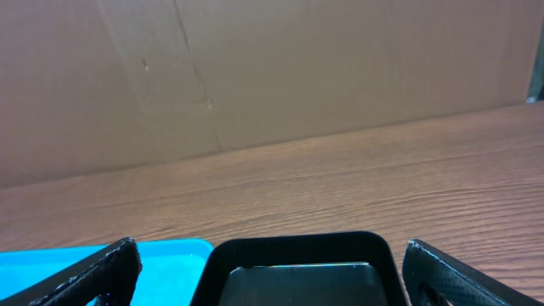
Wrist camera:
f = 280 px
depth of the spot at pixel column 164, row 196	52.5 cm
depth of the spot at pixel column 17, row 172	71.3 cm
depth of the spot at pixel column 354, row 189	42.4 cm
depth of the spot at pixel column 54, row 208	57.1 cm
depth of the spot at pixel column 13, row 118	64.2 cm
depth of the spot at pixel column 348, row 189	42.9 cm
